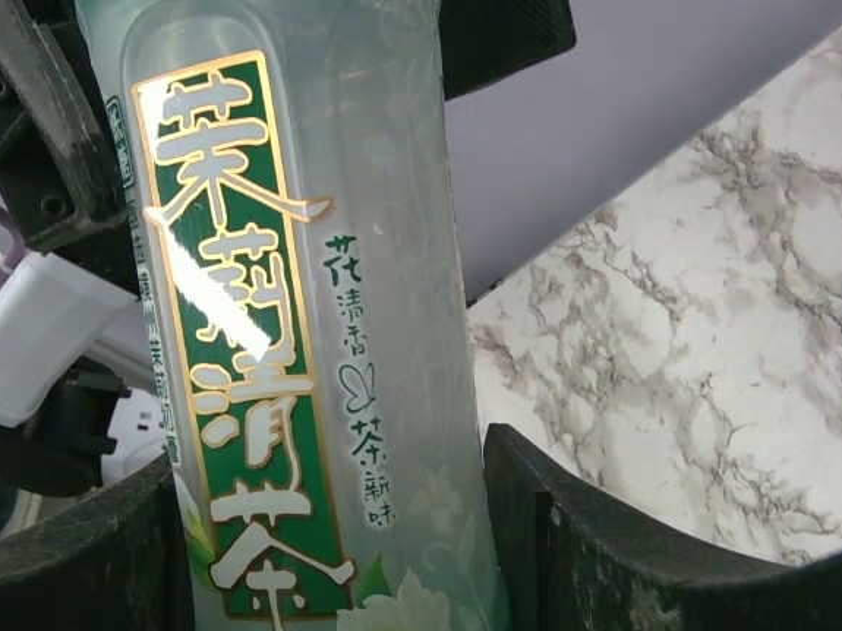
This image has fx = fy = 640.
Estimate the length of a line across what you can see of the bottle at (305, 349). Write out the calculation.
Real size ≈ 4.8 cm
Endpoints: (156, 367), (465, 331)
Size in pixels = √((465 - 156)² + (367 - 331)²) = 311 px
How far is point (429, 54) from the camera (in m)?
0.098
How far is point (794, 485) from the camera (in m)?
0.433
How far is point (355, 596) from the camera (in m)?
0.091
